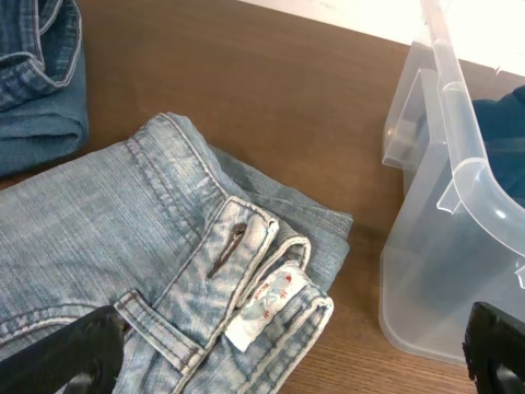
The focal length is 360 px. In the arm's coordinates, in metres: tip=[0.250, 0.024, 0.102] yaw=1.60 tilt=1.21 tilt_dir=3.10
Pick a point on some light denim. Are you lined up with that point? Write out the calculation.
Light denim: pixel (103, 234)
Going straight down, the gripper lands: below the picture
Offset right in the picture ≈ -0.091 m
Offset up in the picture ≈ 0.075 m
Picture right, in the arm's axes = (cos(yaw), sin(yaw)) = (cos(1.60), sin(1.60)) = (-0.029, 1.000)
Picture up, in the arm's axes = (-sin(yaw), cos(yaw)) = (-1.000, -0.029)
Move = offset right · picture right + offset up · picture up = -0.091 · (-0.029, 1.000) + 0.075 · (-1.000, -0.029) = (-0.072, -0.093) m
Target = tip + move = (0.250, 0.024) + (-0.072, -0.093) = (0.178, -0.069) m
Length of the move = √((-0.072)² + (-0.093)²) = 0.118 m
Lined up (within 0.02 m)? 0.118 ≥ 0.02, so no
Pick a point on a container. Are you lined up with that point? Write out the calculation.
Container: pixel (473, 251)
Going straight down, the gripper lands: below the picture
Offset right in the picture ≈ 0.078 m
Offset up in the picture ≈ 0.044 m
Picture right, in the arm's axes = (cos(yaw), sin(yaw)) = (cos(1.60), sin(1.60)) = (-0.029, 1.000)
Picture up, in the arm's axes = (-sin(yaw), cos(yaw)) = (-1.000, -0.029)
Move = offset right · picture right + offset up · picture up = 0.078 · (-0.029, 1.000) + 0.044 · (-1.000, -0.029) = (-0.046, 0.077) m
Target = tip + move = (0.250, 0.024) + (-0.046, 0.077) = (0.204, 0.101) m
Length of the move = √((-0.046)² + 0.077²) = 0.090 m
Lined up (within 0.02 m)? 0.090 ≥ 0.02, so no
